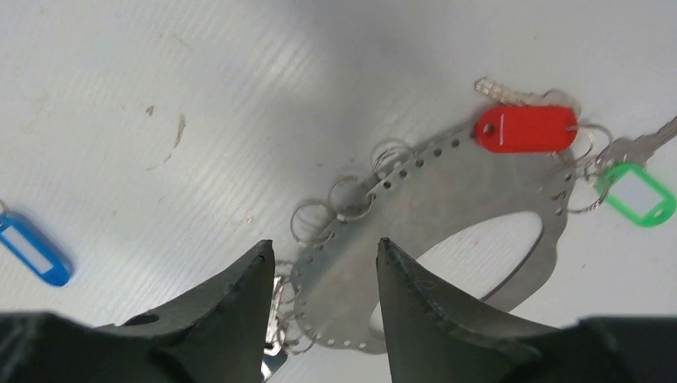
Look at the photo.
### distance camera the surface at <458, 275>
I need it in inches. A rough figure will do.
9

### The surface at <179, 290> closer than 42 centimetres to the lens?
Yes.

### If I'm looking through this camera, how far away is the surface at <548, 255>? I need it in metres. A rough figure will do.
0.22

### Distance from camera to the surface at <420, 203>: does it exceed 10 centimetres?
Yes.

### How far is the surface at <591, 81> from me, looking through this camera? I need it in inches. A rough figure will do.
7

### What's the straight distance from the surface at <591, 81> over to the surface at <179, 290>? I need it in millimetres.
243

